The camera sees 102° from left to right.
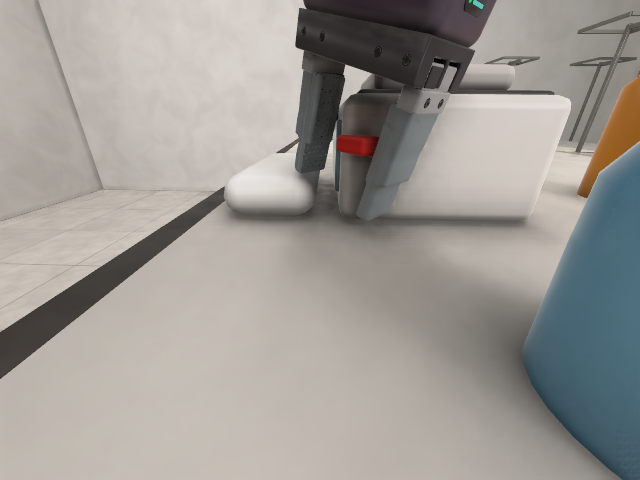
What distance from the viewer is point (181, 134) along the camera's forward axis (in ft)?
10.798

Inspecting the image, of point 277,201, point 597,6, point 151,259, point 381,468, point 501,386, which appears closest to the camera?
point 381,468

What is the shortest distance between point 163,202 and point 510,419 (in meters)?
3.648

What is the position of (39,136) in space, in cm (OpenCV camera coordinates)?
(-306.0, -112.9, 282.9)

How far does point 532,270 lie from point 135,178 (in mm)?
4396

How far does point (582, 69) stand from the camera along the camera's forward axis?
2.875 meters

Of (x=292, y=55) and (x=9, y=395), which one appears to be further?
(x=292, y=55)

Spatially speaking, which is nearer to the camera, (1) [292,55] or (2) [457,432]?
(2) [457,432]

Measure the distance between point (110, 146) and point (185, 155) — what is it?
38.36 inches

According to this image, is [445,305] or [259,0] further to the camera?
[259,0]

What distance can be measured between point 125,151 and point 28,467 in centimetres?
433.3

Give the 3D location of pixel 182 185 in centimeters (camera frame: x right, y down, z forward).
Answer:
(-189.4, -75.1, 357.2)

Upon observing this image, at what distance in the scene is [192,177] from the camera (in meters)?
3.521

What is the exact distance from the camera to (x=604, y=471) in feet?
0.211

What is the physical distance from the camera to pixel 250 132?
325.6 centimetres

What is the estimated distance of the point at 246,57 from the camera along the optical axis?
9.590ft

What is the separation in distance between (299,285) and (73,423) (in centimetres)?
8.9

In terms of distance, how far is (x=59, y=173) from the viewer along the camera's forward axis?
3049 mm

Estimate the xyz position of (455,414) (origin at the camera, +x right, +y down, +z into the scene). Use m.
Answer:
(0.040, 0.051, 0.076)

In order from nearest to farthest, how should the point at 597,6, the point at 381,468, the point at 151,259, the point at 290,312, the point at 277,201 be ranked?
the point at 381,468, the point at 290,312, the point at 151,259, the point at 277,201, the point at 597,6

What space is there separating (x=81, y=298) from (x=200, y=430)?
98 mm

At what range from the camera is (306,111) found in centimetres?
19.3

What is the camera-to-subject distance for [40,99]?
9.286ft
